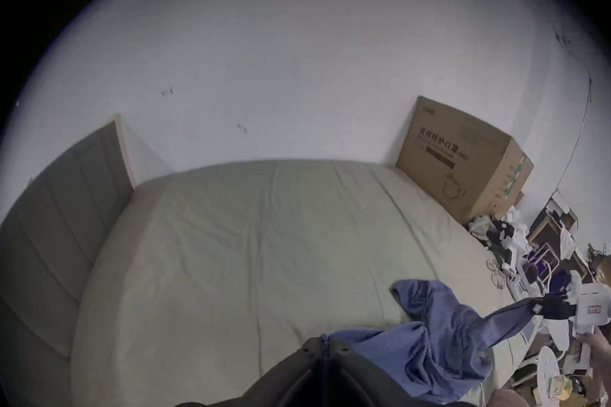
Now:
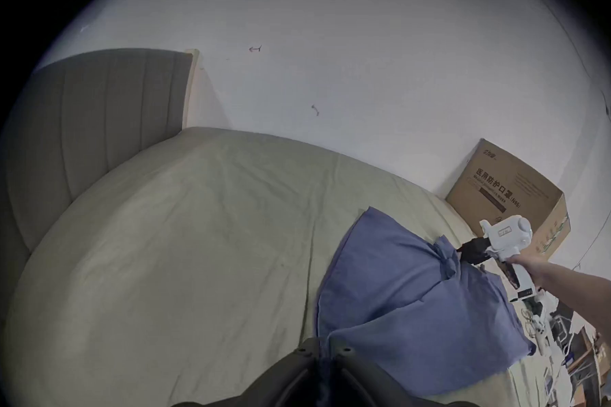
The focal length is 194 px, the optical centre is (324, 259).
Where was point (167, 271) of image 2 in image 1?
[172, 337]
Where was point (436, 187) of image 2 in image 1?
[383, 155]
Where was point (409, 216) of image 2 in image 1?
[346, 210]
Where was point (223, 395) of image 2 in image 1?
[226, 397]
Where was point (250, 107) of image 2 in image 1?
[184, 147]
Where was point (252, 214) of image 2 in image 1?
[209, 272]
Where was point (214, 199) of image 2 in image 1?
[181, 268]
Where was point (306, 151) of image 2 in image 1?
[245, 173]
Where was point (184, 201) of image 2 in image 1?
[161, 278]
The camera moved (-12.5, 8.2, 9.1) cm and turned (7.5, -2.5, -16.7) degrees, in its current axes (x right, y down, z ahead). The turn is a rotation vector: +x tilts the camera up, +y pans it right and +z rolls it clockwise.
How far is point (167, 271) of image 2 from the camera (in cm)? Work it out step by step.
In image 1: (172, 337)
Lens distortion: too large to triangulate
Estimated depth ≈ 18.4 cm
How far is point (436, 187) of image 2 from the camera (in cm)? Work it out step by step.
In image 1: (383, 155)
Lens distortion: too large to triangulate
Estimated depth ≈ 99.9 cm
